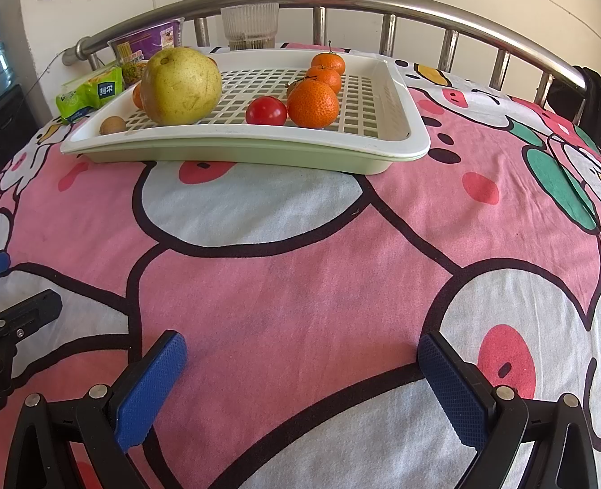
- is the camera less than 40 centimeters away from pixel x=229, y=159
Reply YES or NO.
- YES
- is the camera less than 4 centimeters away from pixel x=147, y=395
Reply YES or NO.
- NO
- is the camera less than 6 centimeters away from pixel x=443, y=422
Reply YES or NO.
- NO
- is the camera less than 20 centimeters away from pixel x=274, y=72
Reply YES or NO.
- NO
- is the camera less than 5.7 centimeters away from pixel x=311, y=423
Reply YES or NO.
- NO
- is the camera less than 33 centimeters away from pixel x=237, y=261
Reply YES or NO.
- YES
